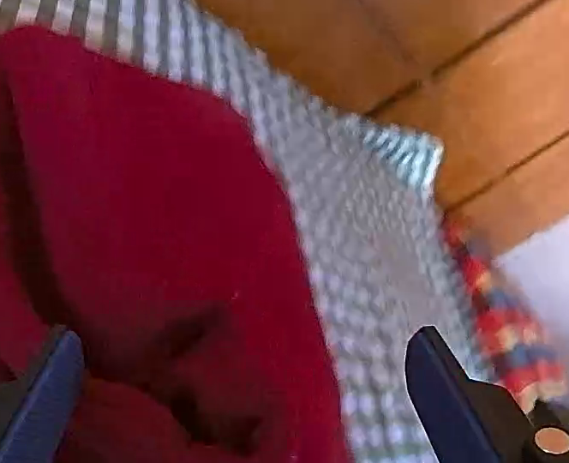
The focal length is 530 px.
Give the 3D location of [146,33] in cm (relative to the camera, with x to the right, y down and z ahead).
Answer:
(-11.9, -17.3, 42.8)

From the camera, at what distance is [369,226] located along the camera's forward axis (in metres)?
0.650

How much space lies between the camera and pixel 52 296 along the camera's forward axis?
0.211 metres

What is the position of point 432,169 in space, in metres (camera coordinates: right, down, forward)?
(0.271, -0.110, 0.936)

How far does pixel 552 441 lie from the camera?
2.94 inches

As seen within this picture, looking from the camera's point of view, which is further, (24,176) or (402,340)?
(402,340)

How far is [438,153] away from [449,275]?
0.226 metres

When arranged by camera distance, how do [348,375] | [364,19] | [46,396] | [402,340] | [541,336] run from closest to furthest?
[46,396] < [348,375] < [402,340] < [364,19] < [541,336]

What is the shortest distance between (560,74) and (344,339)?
692 millimetres

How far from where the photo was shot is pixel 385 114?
0.840m

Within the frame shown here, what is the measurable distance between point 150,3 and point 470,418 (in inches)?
18.62

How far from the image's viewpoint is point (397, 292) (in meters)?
0.610

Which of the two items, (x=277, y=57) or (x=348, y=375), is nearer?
(x=348, y=375)

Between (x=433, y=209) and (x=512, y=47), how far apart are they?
1.051 ft

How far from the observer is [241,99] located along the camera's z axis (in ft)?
1.692

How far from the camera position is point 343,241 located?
55.0cm

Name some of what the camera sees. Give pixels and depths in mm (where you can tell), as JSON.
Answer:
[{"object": "red-blue patterned cloth", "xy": [504, 315], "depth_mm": 829}, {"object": "dark red folded garment", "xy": [118, 246]}]

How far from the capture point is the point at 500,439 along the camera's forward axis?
0.079 m
